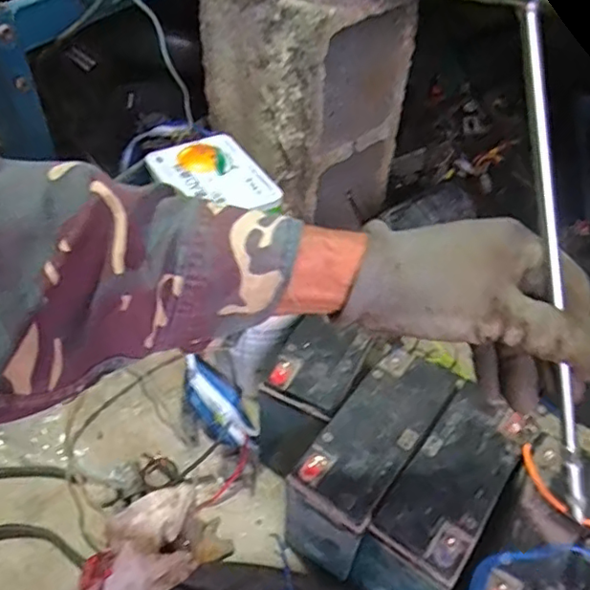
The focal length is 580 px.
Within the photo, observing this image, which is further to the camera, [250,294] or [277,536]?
[277,536]

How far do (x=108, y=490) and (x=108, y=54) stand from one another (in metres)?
0.61

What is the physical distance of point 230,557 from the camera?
1.937 feet

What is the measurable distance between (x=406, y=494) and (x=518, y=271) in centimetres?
23.8

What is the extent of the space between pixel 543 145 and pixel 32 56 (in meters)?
0.49

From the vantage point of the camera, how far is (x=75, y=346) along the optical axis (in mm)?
301

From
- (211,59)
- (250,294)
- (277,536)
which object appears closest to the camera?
(250,294)

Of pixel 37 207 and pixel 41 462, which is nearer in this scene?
pixel 37 207

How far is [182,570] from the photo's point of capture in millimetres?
524

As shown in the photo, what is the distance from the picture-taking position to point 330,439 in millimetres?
504

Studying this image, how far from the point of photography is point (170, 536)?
539 mm

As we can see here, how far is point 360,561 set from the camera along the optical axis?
517mm

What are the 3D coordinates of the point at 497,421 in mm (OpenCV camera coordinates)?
(184, 115, 523)

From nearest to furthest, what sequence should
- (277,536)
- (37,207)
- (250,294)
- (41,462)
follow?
(37,207) → (250,294) → (277,536) → (41,462)

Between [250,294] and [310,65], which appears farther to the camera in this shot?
[310,65]

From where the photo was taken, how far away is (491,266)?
303 millimetres

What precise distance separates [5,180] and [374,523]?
1.181 feet

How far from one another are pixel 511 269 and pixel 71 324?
0.23 m

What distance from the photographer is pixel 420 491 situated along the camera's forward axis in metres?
0.47

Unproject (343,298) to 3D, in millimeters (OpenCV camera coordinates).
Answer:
(27, 2, 315)

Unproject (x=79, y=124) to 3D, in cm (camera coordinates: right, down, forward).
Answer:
(-30.6, -24.2, 83.6)

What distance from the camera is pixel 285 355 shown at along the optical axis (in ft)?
1.85

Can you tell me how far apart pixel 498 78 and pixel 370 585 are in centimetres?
95.1
